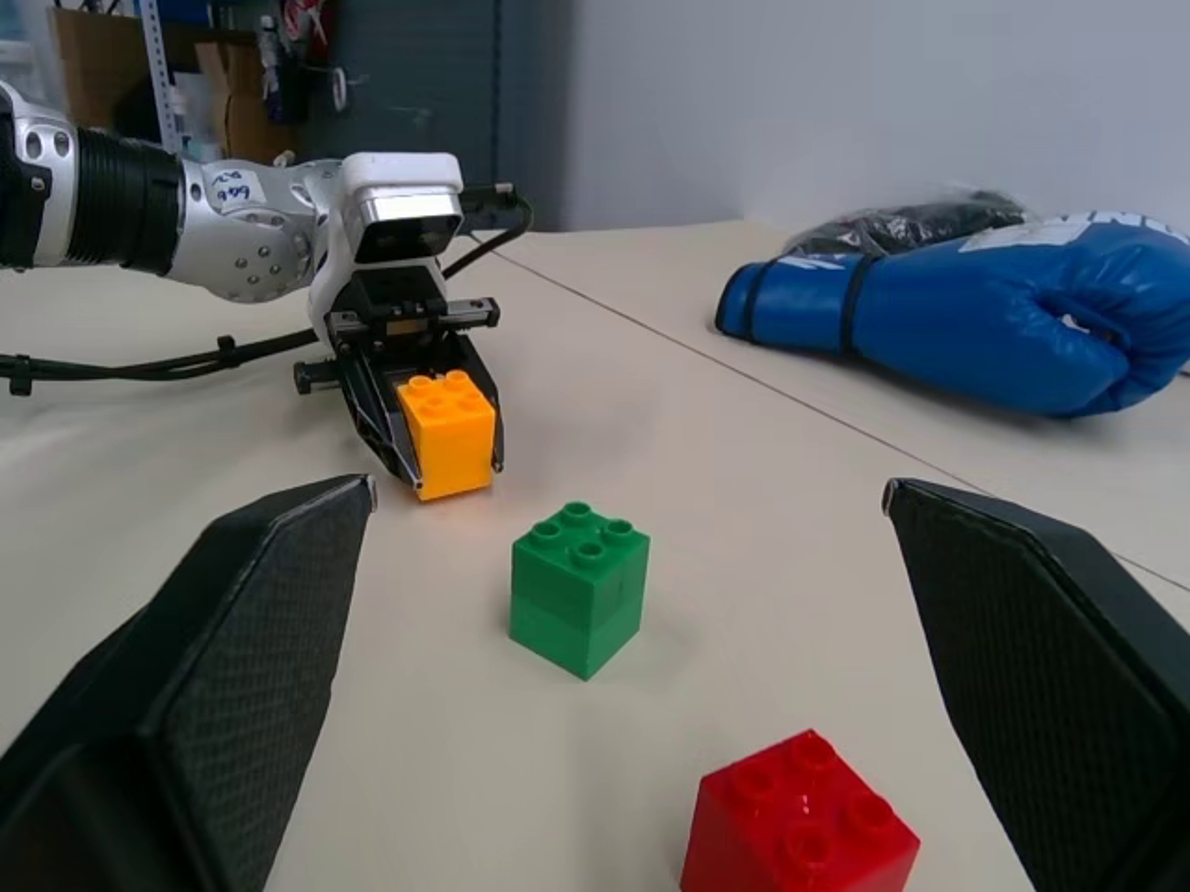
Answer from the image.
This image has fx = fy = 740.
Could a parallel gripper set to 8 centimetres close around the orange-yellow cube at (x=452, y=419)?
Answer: Yes.
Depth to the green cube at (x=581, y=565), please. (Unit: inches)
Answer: Approximately 8 inches.
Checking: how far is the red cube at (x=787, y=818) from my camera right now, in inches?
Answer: Approximately 6 inches.
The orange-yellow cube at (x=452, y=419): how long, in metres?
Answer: Approximately 0.05 metres.
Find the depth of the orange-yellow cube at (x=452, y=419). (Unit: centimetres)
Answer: Approximately 29 centimetres.
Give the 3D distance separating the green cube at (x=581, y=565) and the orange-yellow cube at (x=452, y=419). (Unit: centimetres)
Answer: Approximately 10 centimetres.
